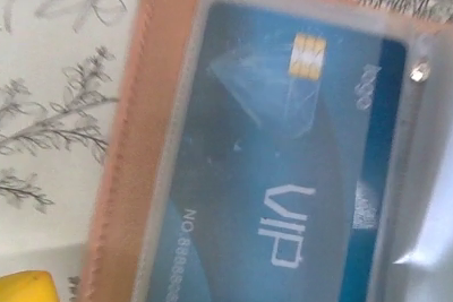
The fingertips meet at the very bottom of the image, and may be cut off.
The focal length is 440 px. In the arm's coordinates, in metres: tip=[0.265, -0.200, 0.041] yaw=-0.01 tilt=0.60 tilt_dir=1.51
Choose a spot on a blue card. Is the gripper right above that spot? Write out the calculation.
Blue card: at (262, 261)
Going straight down, the gripper lands at: (272, 269)
Gap right in the image: about -0.002 m
Gap up in the image: about 0.002 m
Image right, in the arm's axes = (cos(yaw), sin(yaw)) = (cos(-0.01), sin(-0.01)) = (1.000, -0.010)
Image up, in the arm's axes = (-sin(yaw), cos(yaw)) = (0.010, 1.000)
Move = gap right * image right + gap up * image up = -0.002 * (1.000, -0.010) + 0.002 * (0.010, 1.000) = (-0.002, 0.002) m
Target = tip + move = (0.265, -0.200) + (-0.002, 0.002) = (0.263, -0.198) m
Distance to move = sqrt((-0.002)^2 + 0.002^2) = 0.003 m
Lined up (within 0.02 m)? 0.003 < 0.02, so yes
